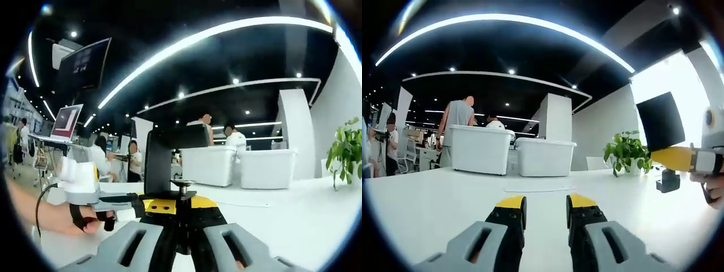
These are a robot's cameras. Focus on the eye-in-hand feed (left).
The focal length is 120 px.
closest between the point at (168, 93) and the point at (146, 56): the point at (146, 56)
spatial distance the point at (254, 54) to the black clamp fixture at (164, 161): 2.75 m
the point at (240, 224) depth: 0.23 m
lens-to-black clamp fixture at (164, 161) distance: 0.12 m
nearer to lens (the point at (247, 49) / the point at (125, 67)): the point at (247, 49)
